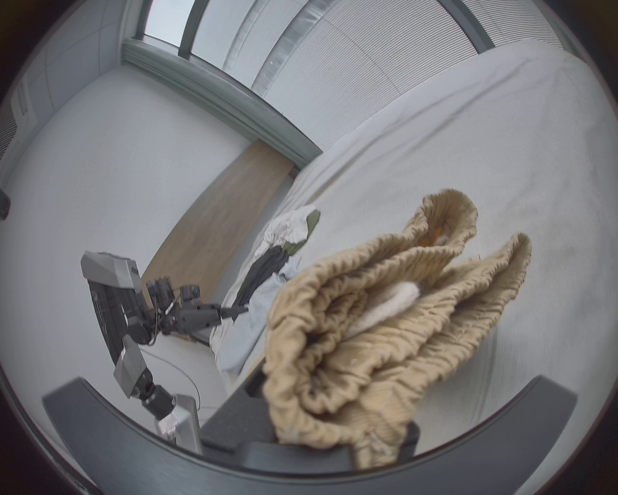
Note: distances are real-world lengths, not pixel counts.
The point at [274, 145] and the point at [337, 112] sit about 0.560 m from each other.
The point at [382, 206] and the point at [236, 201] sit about 0.990 m from each other.
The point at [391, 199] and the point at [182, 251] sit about 1.026 m from each other.
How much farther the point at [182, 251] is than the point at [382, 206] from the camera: 0.502 m.
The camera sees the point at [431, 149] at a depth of 0.266 m.
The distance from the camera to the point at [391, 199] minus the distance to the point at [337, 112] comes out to -0.668 m.
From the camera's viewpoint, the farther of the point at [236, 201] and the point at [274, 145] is the point at [274, 145].
